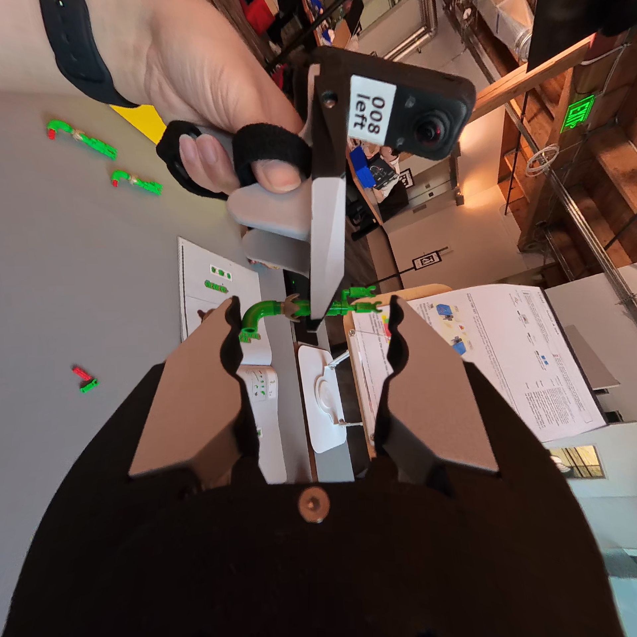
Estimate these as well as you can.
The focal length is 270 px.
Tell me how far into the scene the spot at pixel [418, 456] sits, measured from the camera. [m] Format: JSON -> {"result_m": 0.065}
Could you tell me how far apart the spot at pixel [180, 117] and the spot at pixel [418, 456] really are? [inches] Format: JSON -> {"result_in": 8.2}
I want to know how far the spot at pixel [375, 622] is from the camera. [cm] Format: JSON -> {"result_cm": 3.8}
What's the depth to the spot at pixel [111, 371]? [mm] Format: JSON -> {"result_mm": 277}
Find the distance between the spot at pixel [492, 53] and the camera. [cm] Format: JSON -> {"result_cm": 472.0}
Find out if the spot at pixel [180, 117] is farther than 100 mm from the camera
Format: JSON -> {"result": true}
